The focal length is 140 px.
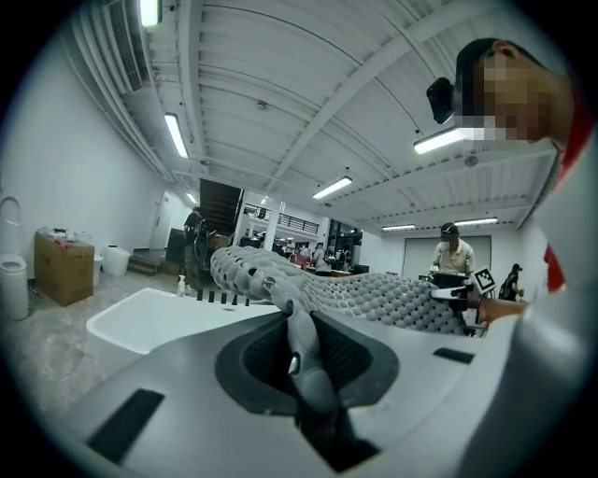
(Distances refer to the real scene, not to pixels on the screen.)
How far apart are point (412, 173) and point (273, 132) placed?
2.505 meters

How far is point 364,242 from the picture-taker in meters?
6.201

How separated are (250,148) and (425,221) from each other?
213.73 inches

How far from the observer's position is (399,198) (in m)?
2.984

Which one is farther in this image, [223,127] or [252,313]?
[223,127]

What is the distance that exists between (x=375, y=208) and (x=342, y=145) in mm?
2609

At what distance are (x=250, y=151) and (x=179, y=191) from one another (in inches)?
149.15

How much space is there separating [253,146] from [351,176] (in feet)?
6.708

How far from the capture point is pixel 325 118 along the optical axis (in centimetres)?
135.8

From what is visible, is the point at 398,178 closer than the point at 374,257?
Yes

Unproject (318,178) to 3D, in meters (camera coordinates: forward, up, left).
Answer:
(3.074, 1.418, -0.426)

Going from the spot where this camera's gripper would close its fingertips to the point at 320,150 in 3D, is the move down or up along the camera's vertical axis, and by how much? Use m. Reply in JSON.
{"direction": "up", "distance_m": 1.600}

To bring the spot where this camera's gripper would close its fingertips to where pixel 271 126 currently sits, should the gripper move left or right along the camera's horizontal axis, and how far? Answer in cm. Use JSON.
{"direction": "left", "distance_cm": 43.6}

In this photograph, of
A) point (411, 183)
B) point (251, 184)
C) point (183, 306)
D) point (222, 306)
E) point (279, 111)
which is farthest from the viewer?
point (251, 184)

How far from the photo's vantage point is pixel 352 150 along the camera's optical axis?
1.992 m

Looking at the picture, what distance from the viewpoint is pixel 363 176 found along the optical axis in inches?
102.72

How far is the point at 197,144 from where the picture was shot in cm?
193.9

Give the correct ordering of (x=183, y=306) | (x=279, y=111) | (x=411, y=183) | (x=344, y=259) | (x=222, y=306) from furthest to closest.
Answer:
(x=344, y=259) > (x=411, y=183) > (x=279, y=111) > (x=222, y=306) > (x=183, y=306)

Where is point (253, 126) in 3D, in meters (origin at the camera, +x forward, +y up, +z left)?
(1.797, 1.788, 0.720)

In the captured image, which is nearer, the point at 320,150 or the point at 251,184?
the point at 320,150

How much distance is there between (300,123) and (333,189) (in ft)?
4.763

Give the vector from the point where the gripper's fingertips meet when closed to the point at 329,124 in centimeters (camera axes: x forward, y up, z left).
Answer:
(149.3, 165.4, -40.2)

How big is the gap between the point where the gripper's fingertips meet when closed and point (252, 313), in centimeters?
115.4

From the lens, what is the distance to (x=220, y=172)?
3.225m

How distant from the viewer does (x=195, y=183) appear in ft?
12.080

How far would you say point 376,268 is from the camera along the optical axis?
565.4cm

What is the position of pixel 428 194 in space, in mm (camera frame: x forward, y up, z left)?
(2426, 1025, -2889)
